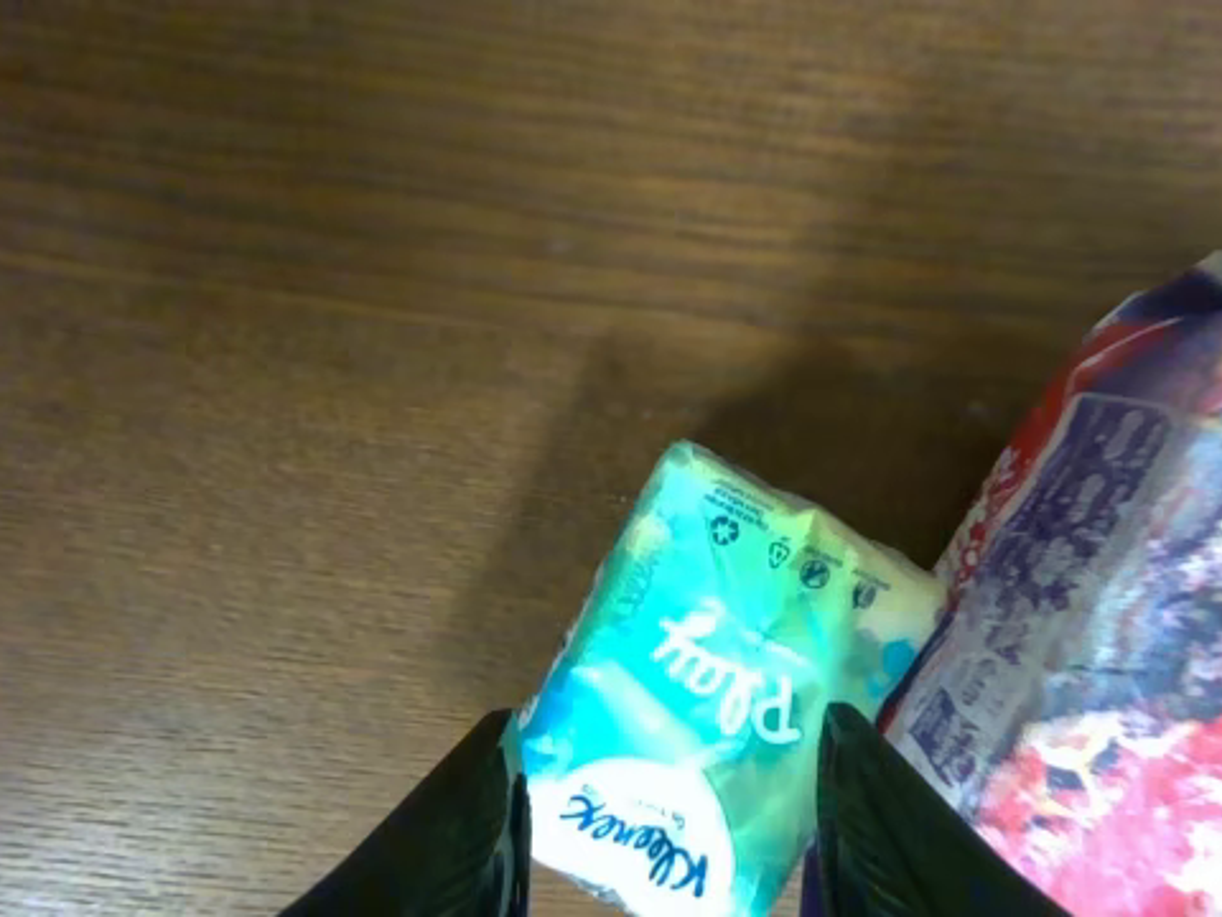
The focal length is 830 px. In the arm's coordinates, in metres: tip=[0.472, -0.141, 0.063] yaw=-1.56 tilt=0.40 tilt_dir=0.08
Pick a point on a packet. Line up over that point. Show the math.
Packet: pixel (757, 620)
Spot straight below the gripper: (678, 665)
Offset right in the image ≈ 0.013 m
Offset up in the image ≈ 0.007 m
Image right, in the arm's axes = (cos(yaw), sin(yaw)) = (cos(-1.56), sin(-1.56)) = (0.011, -1.000)
Image up, in the arm's axes = (-sin(yaw), cos(yaw)) = (1.000, 0.011)
Move = offset right * image right + offset up * image up = 0.013 * (0.011, -1.000) + 0.007 * (1.000, 0.011) = (0.007, -0.013) m
New position = tip + move = (0.472, -0.141) + (0.007, -0.013) = (0.479, -0.154) m
Length of the move = sqrt(0.007^2 + (-0.013)^2) = 0.015 m
Lined up to begin with (within 0.02 m)? 0.015 < 0.02, so yes
